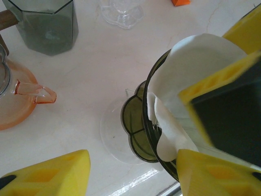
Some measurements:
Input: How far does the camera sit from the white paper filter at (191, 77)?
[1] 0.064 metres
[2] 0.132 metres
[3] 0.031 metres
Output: 2
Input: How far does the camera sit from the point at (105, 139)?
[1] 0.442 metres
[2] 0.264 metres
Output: 2
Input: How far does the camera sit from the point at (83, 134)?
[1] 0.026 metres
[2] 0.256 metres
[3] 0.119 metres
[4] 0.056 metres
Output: 2
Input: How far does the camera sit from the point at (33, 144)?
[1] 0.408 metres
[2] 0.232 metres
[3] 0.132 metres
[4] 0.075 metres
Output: 2
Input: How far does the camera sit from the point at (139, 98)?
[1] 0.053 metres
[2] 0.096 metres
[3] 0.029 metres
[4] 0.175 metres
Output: 4
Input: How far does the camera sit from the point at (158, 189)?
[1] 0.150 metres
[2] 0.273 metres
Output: 2
